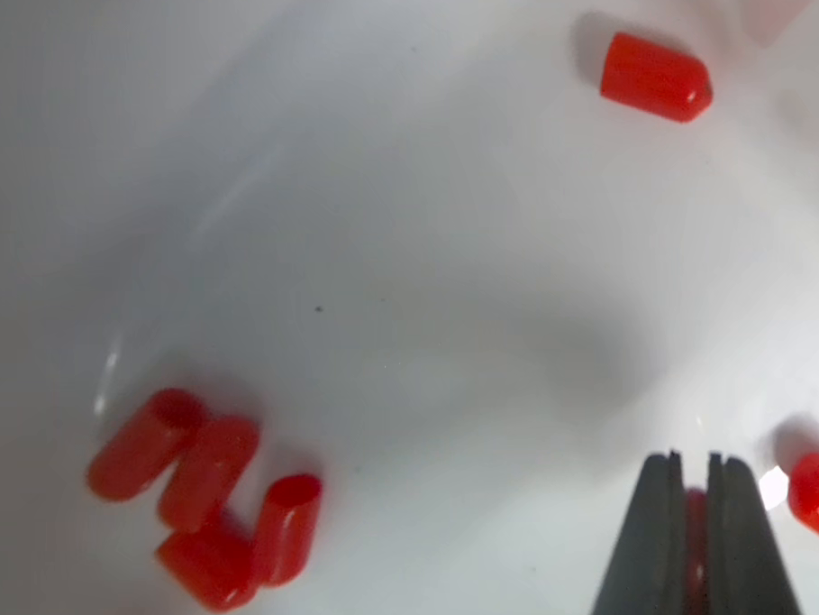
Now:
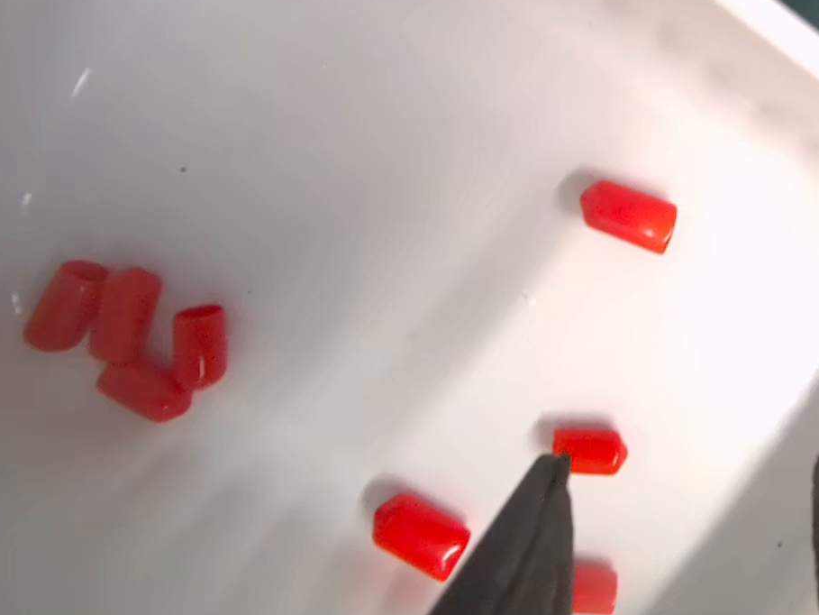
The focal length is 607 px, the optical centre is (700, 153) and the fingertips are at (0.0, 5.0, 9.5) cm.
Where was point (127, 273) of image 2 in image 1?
[226, 421]
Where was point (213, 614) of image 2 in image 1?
out of view
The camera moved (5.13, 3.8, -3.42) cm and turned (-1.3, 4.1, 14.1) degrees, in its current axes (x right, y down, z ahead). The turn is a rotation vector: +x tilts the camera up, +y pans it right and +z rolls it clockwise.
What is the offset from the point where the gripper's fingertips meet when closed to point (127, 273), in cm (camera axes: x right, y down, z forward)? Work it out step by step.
In image 1: (226, 421)
Lens distortion: small
Without the rotation = (226, 421) rotated by (1.3, -4.1, -14.1) degrees = (243, 536)
Disparity in y = 536 − 273 = 263 px
Pixels from centre = 536 − 153 = 383 px
Depth = (focal length × move down − pixels from centre × move ahead) / disparity = (607 × 3.8 − 383 × (-3.42)) / 263 = (2306.6 − (-1309.86)) / 263 = 3616.46 / 263 = 13.8 cm
Right of the camera = (x − centre x) × depth / focal length = (127 − 700) × 13.8 / 607 = -13.0 cm
Down from the camera = (y − centre y) × depth / focal length = (273 − 153) × 13.8 / 607 = 2.7 cm
Offset = (right, down, depth) − fingertips = (-13.0, 2.7, 13.8) − (0.0, 5.0, 9.5) = (-13.0, -2.3, 4.3) cm
Between the fingers? no
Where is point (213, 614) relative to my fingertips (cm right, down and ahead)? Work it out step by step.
In image 1: out of view, so can't triangulate
Depth ≈ 13.6 cm
Right of the camera ≈ -10.9 cm
Down from the camera ≈ 9.7 cm
Offset = (right, down, depth) − fingertips = (-10.9, 9.7, 13.6) − (0.0, 5.0, 9.5) = (-10.9, 4.7, 4.1) cm
Between the fingers? no
